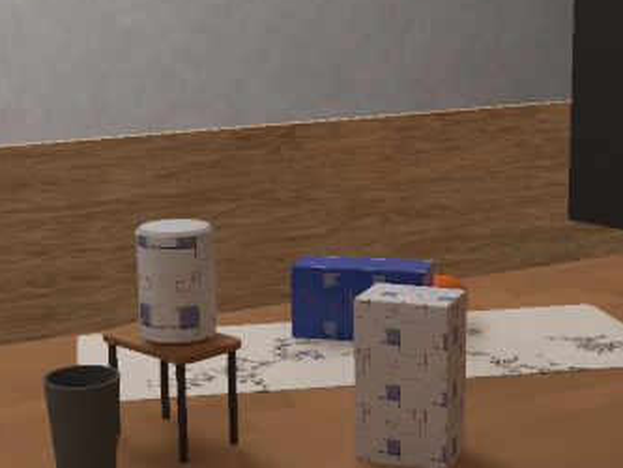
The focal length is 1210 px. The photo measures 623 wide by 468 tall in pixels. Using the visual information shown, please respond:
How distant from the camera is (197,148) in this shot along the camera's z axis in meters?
1.84

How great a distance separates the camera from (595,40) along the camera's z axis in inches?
56.28

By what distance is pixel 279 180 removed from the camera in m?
1.92

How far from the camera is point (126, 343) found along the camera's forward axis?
115.4cm

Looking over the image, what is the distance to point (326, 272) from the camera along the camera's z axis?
1501mm

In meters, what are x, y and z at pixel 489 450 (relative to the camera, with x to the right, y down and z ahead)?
(0.167, 0.205, 1.160)

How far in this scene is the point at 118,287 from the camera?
1.81m

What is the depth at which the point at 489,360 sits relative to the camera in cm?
143.0

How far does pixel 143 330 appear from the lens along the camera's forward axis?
1.15 m

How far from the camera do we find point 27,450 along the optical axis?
116.1cm
